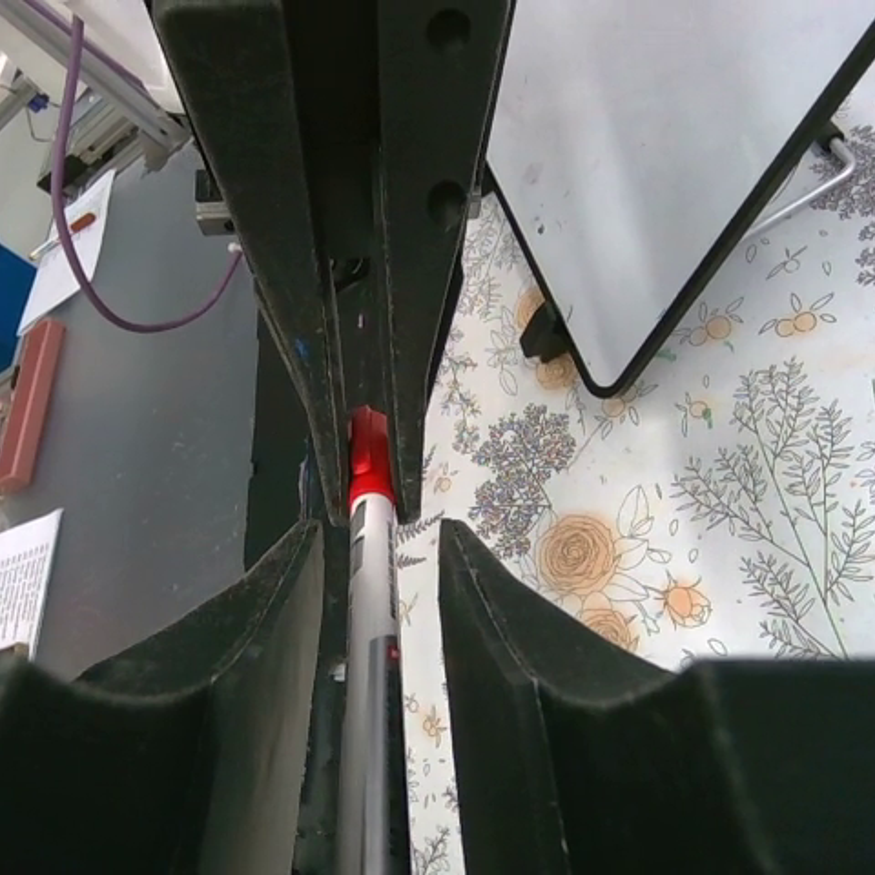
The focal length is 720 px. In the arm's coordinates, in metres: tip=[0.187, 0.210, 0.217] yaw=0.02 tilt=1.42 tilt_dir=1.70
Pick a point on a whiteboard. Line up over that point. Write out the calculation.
Whiteboard: pixel (648, 113)
Going straight down, the gripper lands at: (384, 539)
Gap right in the picture: about 0.058 m
Gap up in the picture: about 0.215 m
Picture right, in the arm's axes = (cos(yaw), sin(yaw)) = (cos(0.02), sin(0.02)) = (1.000, 0.020)
Picture up, in the arm's axes = (-sin(yaw), cos(yaw)) = (-0.020, 1.000)
Move = gap right * picture right + gap up * picture up = 0.058 * (1.000, 0.020) + 0.215 * (-0.020, 1.000) = (0.054, 0.216) m
Goal = tip + move = (0.187, 0.210) + (0.054, 0.216) = (0.241, 0.426) m
Length of the move = sqrt(0.054^2 + 0.216^2) = 0.223 m
Lined up before the move (within 0.02 m)? 0.223 >= 0.02, so no
